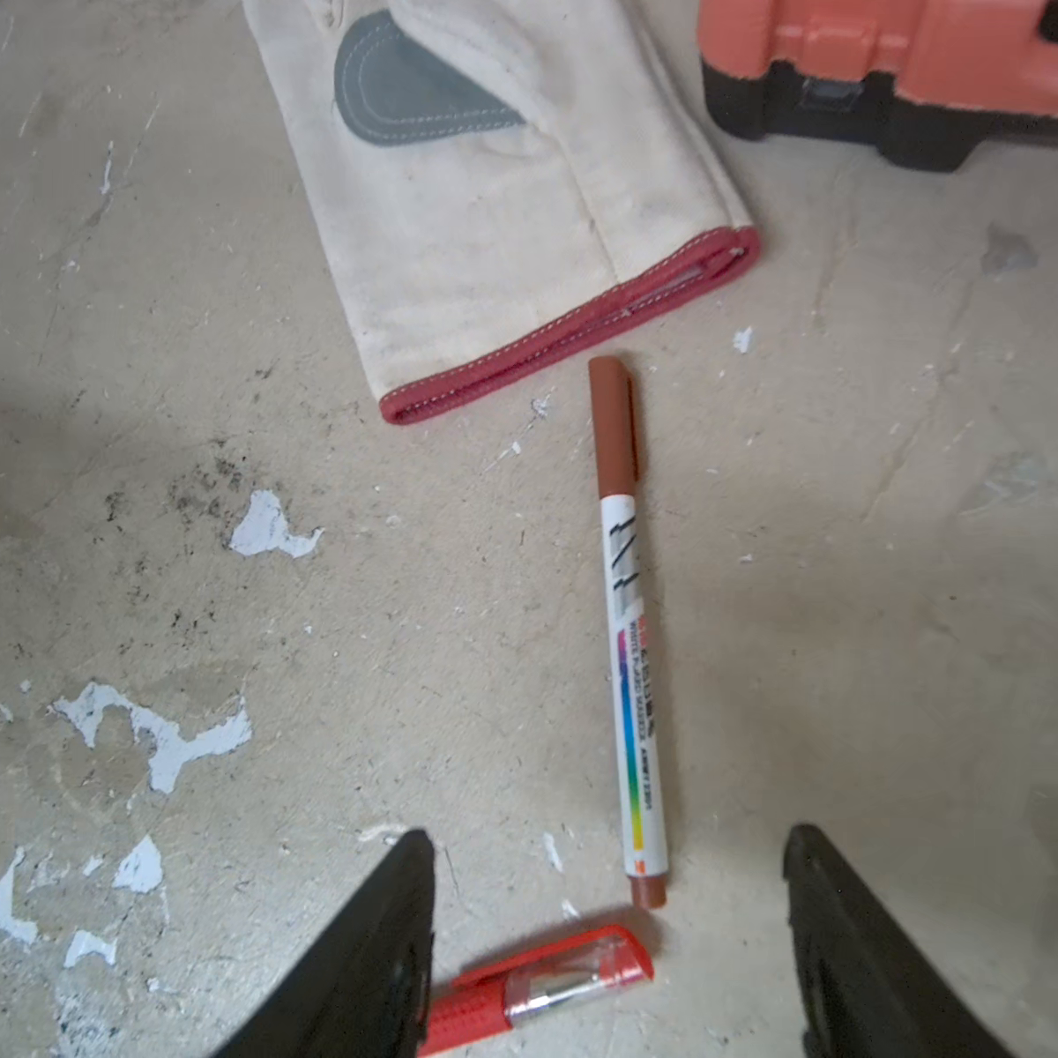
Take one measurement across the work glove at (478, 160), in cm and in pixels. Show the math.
Actual size ≈ 13.0 cm
Endpoints: (313, 217), (676, 93)
Size in pixels = sqrt((676 - 313)^2 + (217 - 93)^2) = 384 px
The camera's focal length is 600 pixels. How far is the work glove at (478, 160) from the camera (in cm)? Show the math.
Depth = focal length * actual size / size in pixels = 600 * 13.0 / 384 = 20.3 cm
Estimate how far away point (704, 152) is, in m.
0.190
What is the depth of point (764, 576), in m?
0.169
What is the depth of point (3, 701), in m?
0.189
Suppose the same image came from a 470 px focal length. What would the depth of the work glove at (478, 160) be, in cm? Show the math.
Depth = focal length * actual size / size in pixels = 470 * 13.0 / 384 = 15.9 cm
